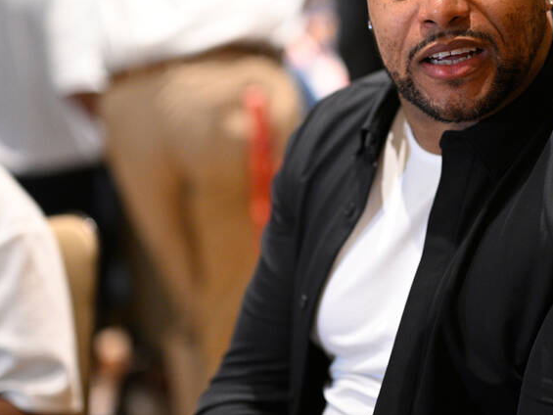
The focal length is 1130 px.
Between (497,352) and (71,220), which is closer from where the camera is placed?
(497,352)

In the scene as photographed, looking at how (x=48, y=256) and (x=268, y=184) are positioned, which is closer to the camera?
(x=48, y=256)

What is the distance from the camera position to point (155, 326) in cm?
375

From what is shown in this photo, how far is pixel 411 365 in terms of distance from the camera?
4.95 feet

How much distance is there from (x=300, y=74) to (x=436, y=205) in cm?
185

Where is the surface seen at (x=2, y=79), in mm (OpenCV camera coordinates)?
(-815, -382, 3425)

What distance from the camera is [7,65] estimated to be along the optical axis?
3.43 meters

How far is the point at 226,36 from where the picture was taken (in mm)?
2932

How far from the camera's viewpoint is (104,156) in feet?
11.8

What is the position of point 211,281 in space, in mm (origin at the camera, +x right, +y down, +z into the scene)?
(-171, 197, 3035)

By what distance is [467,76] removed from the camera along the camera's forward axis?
1526 millimetres

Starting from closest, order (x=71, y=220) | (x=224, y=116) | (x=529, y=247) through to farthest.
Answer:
(x=529, y=247), (x=71, y=220), (x=224, y=116)

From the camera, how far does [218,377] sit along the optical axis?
6.01ft

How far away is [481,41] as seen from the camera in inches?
59.6

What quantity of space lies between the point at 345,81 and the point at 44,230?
120cm

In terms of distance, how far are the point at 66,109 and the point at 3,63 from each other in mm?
227

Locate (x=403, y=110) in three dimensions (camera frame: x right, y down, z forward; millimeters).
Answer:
(194, -148, 1711)

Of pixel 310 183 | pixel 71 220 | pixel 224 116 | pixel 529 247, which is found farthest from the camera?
pixel 224 116

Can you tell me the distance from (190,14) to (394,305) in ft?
5.03

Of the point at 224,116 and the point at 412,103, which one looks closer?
the point at 412,103

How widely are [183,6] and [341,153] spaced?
1.32 meters

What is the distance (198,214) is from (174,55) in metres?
0.43

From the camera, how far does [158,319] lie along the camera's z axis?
3647 mm
